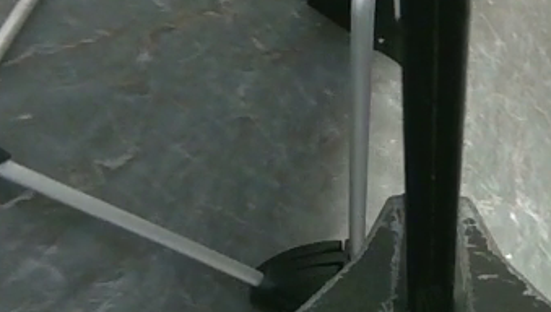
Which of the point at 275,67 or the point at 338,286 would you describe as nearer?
the point at 338,286

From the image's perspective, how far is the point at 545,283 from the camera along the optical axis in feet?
1.097

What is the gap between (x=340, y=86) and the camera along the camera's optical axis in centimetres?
31.0

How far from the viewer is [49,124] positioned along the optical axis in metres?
0.225

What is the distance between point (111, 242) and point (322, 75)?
126 millimetres

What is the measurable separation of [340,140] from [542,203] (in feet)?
0.466

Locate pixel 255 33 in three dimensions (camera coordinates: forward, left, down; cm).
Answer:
(29.4, 0.7, -5.0)

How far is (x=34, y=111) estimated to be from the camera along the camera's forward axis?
0.225m

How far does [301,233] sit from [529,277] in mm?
136

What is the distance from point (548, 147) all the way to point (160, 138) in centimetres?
25.1

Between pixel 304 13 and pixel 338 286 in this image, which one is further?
pixel 304 13

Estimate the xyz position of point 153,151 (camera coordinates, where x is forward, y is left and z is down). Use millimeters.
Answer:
(241, 37, -2)

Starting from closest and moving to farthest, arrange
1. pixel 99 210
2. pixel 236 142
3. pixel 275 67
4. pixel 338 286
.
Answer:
pixel 338 286, pixel 99 210, pixel 236 142, pixel 275 67

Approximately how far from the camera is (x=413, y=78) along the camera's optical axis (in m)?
0.069

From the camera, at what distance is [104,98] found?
0.240 meters

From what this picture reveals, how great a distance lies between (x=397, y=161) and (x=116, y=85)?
0.413 ft

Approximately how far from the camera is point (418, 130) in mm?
73

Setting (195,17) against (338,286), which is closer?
(338,286)

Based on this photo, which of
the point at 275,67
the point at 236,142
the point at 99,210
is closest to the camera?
the point at 99,210

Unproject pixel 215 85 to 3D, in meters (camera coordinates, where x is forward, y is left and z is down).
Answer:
(0.269, 0.020, -0.026)

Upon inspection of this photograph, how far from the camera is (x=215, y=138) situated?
0.258 metres

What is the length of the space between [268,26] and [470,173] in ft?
0.402

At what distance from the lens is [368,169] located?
0.969 ft
